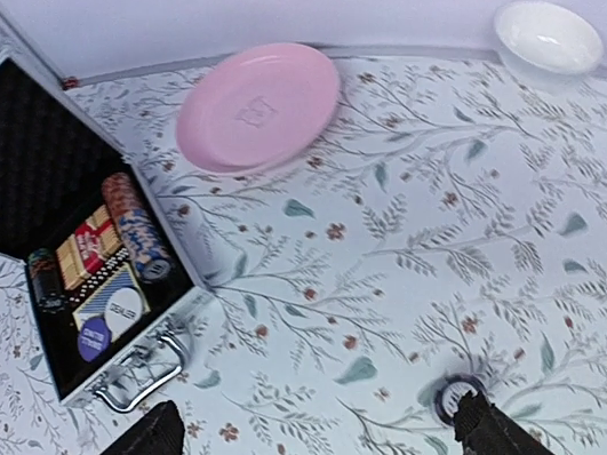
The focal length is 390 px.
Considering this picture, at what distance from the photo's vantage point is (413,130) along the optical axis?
14.68 inches

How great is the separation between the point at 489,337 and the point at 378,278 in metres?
0.104

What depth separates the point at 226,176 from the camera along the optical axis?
413 mm

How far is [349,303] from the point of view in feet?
1.040

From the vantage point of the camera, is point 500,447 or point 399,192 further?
point 399,192

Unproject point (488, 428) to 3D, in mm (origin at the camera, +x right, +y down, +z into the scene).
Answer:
(42, 46, 74)

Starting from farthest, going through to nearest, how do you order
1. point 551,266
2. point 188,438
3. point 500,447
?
point 188,438 → point 551,266 → point 500,447

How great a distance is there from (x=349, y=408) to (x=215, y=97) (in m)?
0.382

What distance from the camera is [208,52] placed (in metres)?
0.539

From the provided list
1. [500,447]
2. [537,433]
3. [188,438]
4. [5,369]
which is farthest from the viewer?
[5,369]

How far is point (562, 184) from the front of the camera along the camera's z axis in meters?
0.303

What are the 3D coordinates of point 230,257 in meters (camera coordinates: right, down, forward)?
(-0.070, 0.029, 0.368)

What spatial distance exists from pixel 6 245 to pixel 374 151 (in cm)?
44.9

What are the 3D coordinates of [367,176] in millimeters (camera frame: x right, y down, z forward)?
(61, -48, 364)

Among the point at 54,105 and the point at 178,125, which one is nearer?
the point at 54,105

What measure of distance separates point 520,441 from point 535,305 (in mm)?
251

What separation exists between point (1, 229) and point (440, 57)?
1.829ft

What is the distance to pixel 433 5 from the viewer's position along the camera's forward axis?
0.378 meters

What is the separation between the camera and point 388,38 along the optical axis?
442mm

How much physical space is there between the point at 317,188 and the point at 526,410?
10.67 inches

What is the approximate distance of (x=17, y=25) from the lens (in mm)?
531

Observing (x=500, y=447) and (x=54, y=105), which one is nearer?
(x=500, y=447)

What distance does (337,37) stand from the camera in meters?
0.462
